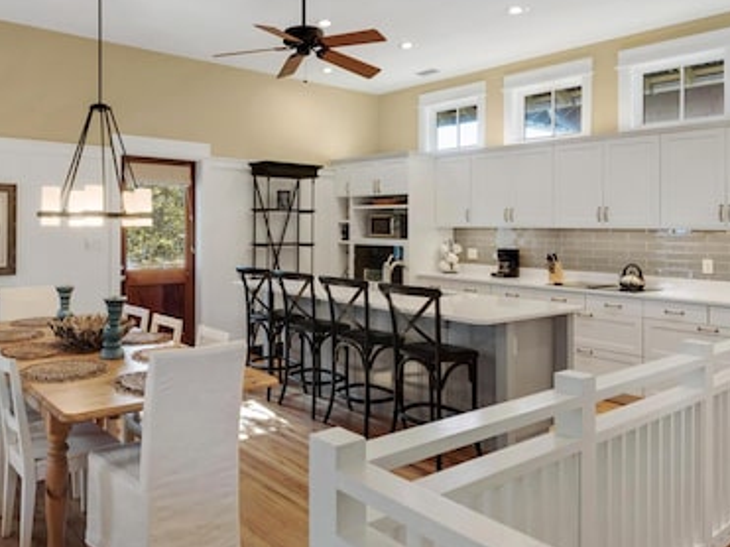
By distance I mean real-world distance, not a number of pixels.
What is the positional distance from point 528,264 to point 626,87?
1.82m

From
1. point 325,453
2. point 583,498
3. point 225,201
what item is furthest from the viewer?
point 225,201

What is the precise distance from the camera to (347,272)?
7.39 meters

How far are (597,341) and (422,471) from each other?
225 cm

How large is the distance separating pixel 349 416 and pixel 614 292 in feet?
7.71

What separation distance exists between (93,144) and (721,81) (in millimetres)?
5154

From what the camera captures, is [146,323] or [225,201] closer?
[146,323]

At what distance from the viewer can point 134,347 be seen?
131 inches

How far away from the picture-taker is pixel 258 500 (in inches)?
128

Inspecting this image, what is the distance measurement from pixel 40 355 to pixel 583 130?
4936 mm

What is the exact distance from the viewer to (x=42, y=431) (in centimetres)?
295

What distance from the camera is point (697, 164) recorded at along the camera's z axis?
5.14 metres

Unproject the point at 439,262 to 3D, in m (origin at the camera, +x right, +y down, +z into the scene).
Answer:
(0.76, -0.13, 6.91)

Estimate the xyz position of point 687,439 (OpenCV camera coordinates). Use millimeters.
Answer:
(1169, 602, 2612)

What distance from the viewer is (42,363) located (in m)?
2.92

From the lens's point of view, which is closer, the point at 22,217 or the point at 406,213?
the point at 22,217

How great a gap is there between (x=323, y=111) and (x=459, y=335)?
391 cm

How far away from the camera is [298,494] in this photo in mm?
3362

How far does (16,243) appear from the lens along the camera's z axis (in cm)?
483

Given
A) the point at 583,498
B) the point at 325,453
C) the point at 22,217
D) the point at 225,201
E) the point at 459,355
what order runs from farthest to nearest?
the point at 225,201, the point at 22,217, the point at 459,355, the point at 583,498, the point at 325,453

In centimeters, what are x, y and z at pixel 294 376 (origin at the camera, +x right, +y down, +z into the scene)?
(-63, 88, 547)

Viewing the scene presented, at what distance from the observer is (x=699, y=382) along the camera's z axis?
267 centimetres

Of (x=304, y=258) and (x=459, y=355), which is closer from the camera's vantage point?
(x=459, y=355)
